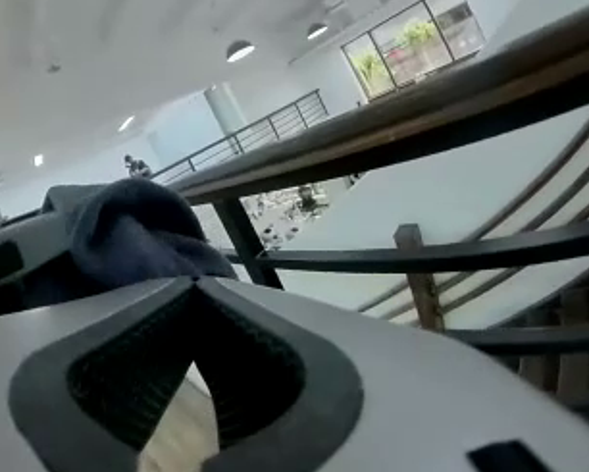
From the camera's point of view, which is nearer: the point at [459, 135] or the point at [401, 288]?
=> the point at [459, 135]
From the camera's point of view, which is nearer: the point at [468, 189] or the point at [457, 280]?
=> the point at [468, 189]
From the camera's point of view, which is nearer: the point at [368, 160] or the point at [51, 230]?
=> the point at [51, 230]
